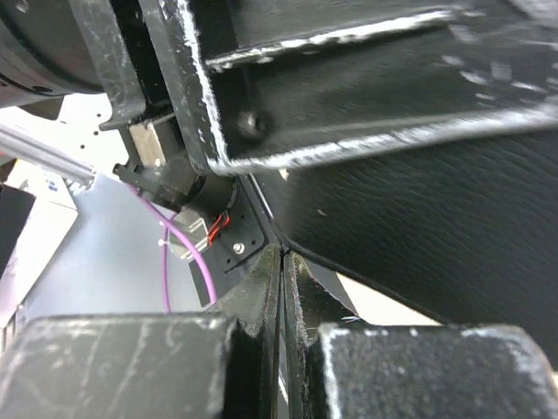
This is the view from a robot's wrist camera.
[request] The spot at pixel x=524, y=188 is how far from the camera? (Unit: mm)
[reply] 81 mm
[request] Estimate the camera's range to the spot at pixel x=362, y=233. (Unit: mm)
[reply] 99 mm
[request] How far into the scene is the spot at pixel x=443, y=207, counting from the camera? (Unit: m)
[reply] 0.088 m
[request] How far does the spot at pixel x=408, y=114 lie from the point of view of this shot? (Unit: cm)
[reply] 7.4 cm
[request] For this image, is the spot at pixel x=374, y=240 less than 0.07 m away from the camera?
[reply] no
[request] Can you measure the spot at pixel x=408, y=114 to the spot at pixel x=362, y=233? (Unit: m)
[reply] 0.037 m
